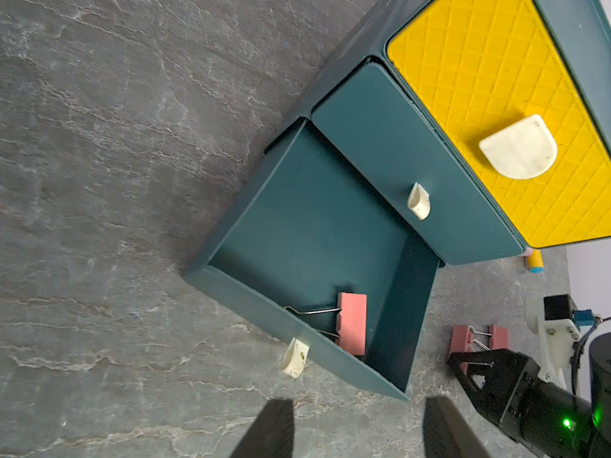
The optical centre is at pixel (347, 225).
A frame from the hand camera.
Estimate the camera-relative 3D coordinates of the pink clip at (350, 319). Units: inches. Axes: x right, y down, z forward.
=> -0.1, 3.2, 12.0
